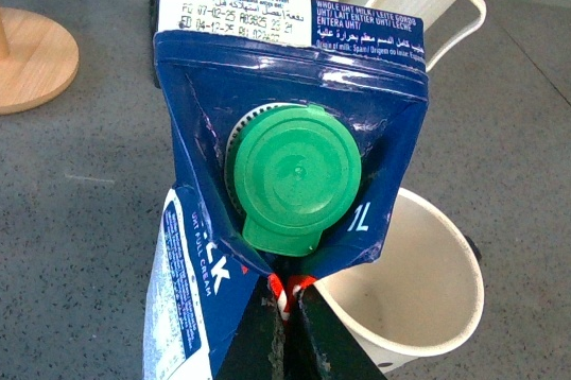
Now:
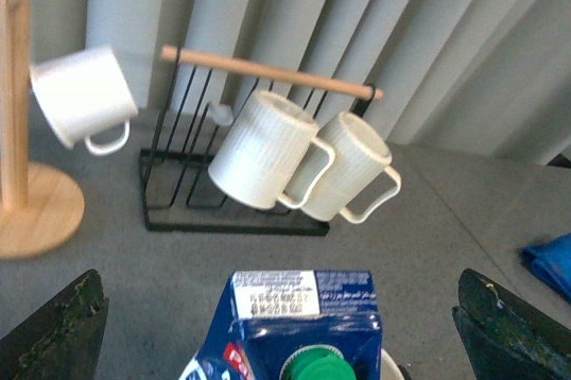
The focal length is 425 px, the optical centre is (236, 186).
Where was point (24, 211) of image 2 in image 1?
[6, 62]
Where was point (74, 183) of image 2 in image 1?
[67, 32]
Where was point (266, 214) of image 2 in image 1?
hidden
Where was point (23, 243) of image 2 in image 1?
[4, 97]
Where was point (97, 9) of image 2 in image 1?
out of view
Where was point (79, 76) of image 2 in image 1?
out of view
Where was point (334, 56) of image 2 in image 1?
out of view
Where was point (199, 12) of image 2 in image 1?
out of view
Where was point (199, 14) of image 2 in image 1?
out of view
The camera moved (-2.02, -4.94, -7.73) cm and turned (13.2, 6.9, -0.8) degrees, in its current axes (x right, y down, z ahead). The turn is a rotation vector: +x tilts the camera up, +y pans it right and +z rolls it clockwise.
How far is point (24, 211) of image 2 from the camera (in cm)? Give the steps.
In image 1: (6, 62)
Lens distortion: small
Without the rotation = (6, 62) rotated by (-13.2, -6.9, 0.8) degrees = (-52, 154)
Disparity in x = -52 - 24 = -76 px
Pixels from centre = -52 - 236 = -288 px
Depth = (focal length * move right - pixels from centre * move ahead) / disparity = (425 * (-2.02) - (-288) * (-7.73)) / (-76) = (-858.5 - 2226.24) / (-76) = -3084.74 / (-76) = 40.6 cm
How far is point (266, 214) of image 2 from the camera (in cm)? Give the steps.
In image 1: hidden, so can't triangulate
Estimated depth: about 52.6 cm
